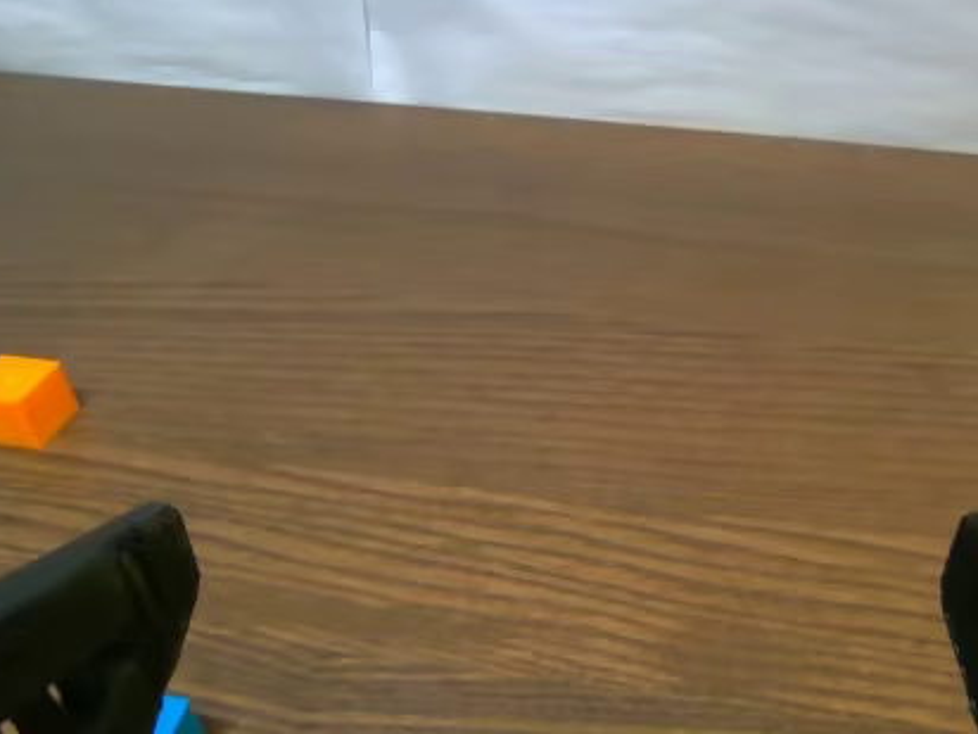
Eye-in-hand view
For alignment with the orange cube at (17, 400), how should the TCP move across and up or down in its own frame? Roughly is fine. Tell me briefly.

Go 0.22 metres left and 0.10 metres down.

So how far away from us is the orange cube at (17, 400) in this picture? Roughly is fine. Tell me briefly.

Looks like 0.31 metres.

